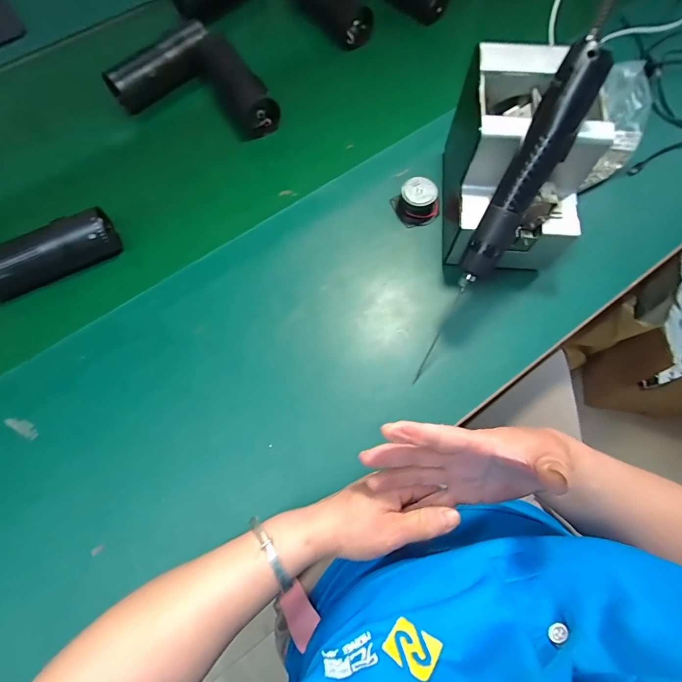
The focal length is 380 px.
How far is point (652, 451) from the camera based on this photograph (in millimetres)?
1118

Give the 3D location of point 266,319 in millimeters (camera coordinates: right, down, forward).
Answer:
(-88, -26, 445)

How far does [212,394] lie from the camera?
1.419 feet

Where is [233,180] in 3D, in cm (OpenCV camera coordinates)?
(-15.2, -22.8, 53.2)

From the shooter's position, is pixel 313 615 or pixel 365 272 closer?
pixel 313 615

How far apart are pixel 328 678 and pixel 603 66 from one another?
455 millimetres

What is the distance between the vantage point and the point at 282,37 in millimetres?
701

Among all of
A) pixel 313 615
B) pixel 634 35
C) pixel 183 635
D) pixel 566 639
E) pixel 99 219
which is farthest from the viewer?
pixel 634 35

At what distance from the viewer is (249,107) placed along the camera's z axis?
51.8cm

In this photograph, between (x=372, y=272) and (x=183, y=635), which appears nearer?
(x=183, y=635)

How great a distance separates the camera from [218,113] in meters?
0.571

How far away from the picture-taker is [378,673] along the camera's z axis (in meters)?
0.189

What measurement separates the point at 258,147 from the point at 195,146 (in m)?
0.097

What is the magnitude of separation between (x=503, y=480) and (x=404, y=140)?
44.2 cm

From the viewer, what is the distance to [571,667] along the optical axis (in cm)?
18.6

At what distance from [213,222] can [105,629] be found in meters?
0.449

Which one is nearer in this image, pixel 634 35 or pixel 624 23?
pixel 634 35

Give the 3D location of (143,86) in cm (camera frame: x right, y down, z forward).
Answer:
(-28.9, -37.2, 55.0)

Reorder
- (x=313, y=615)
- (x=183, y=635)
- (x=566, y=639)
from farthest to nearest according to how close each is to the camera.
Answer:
(x=313, y=615)
(x=183, y=635)
(x=566, y=639)

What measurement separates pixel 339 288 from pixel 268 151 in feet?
0.804

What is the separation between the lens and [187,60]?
0.559 meters

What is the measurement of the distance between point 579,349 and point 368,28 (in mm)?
886

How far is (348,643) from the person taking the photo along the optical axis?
211mm
